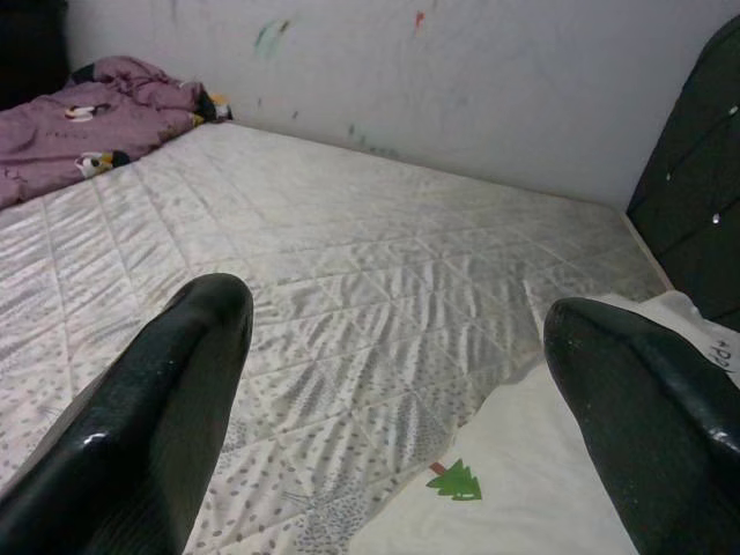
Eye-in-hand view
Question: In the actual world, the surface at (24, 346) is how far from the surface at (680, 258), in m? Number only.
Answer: 1.166

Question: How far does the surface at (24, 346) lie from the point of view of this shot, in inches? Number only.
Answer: 23.6

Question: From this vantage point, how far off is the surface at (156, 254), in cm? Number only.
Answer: 81.2

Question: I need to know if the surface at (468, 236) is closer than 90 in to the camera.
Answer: Yes

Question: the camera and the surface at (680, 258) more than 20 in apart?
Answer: Yes

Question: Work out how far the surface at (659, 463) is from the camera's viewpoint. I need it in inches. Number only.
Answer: 2.6

